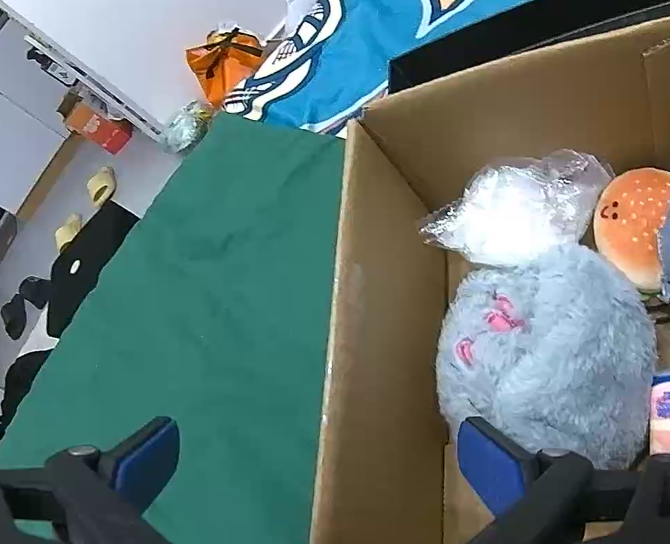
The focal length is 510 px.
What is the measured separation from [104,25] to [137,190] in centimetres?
59.0

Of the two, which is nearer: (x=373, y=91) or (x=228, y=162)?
(x=373, y=91)

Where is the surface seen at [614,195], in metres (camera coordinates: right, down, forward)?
(0.114, -0.032, 0.185)

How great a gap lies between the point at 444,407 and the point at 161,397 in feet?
0.873

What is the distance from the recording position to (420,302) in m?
0.206

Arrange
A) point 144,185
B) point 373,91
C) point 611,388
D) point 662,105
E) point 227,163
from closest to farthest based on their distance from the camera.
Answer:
point 611,388 < point 662,105 < point 373,91 < point 227,163 < point 144,185

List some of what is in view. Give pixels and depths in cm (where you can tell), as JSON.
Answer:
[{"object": "box", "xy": [381, 283], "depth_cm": 18.3}, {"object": "green cloth", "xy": [203, 290], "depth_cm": 38.9}, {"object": "burger toy", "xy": [633, 221], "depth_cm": 17.4}, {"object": "grey plush", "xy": [546, 351], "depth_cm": 13.9}, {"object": "clear bag", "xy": [517, 207]}]

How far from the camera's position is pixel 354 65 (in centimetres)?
40.1

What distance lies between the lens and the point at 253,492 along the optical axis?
274 millimetres

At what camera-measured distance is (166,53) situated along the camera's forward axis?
4.046 ft

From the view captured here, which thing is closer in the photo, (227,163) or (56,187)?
(227,163)

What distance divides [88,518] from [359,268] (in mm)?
124

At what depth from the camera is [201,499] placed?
29.4cm

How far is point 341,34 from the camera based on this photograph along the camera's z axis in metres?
0.429

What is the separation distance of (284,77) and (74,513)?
45.1 cm

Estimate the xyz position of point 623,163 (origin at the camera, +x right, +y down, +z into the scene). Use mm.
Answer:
(128, -50, 198)

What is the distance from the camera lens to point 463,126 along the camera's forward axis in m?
0.200

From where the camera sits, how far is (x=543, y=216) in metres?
0.183
